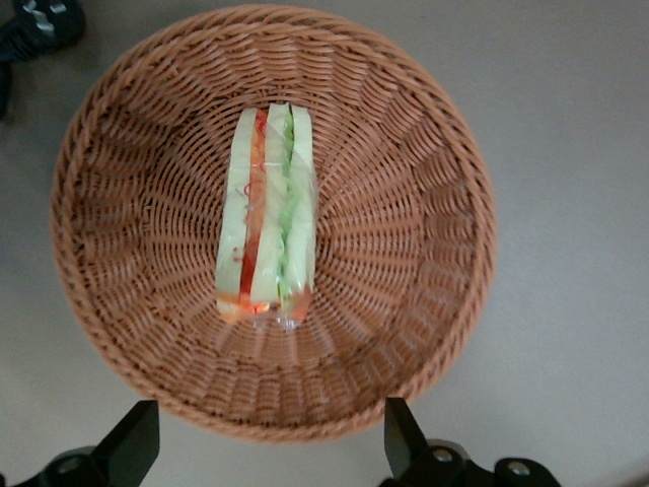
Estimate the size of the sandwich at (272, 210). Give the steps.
Actual size ≈ 13.7 cm
Opposite edges: (260, 313), (285, 104)
Size in pixels = √((285 - 260)² + (313 - 104)²) = 210 px
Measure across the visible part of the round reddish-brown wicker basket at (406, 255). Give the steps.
Actual size ≈ 28.0 cm
Opposite edges: (92, 339), (453, 106)
Size in pixels = √((453 - 92)² + (339 - 106)²) = 430 px
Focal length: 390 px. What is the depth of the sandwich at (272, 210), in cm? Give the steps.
Distance = focal length · actual size / size in pixels = 390 · 13.7 / 210 = 25.4 cm
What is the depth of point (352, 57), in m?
0.244
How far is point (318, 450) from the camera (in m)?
0.356
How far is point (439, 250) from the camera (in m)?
0.290
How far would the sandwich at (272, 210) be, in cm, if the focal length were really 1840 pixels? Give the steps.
Distance = focal length · actual size / size in pixels = 1840 · 13.7 / 210 = 120.0 cm
